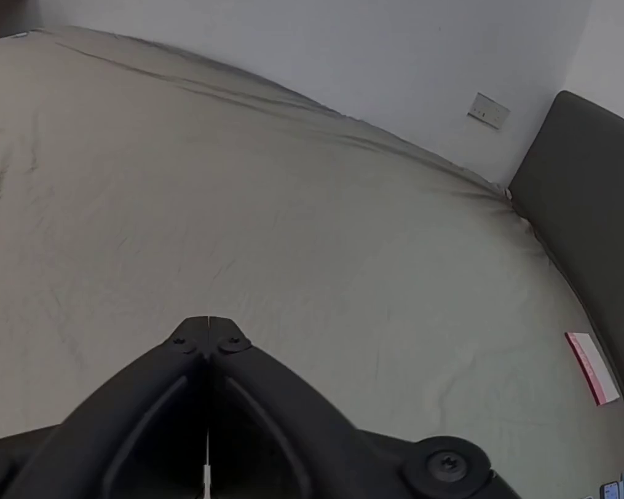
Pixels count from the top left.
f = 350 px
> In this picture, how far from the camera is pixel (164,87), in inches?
31.3 in
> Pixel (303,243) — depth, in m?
0.558 m
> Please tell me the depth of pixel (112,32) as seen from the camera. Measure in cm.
101.2 cm
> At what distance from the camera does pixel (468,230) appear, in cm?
89.5 cm
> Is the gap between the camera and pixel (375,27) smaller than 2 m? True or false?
true
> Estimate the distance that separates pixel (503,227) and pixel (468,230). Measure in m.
0.248 m
